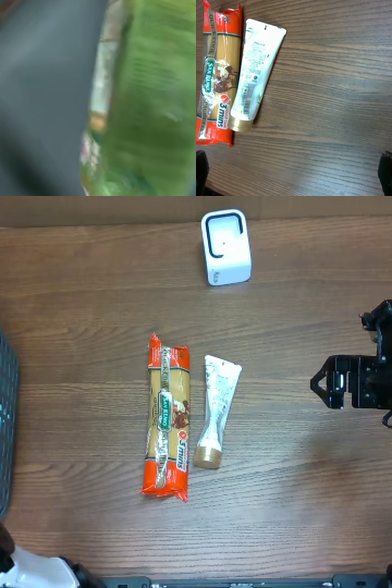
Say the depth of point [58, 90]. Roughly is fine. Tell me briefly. Somewhere near 0.20 metres.
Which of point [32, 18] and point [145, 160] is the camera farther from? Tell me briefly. Point [32, 18] lies farther out.
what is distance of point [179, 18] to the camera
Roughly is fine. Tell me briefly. The camera is 0.13 metres from point [179, 18].
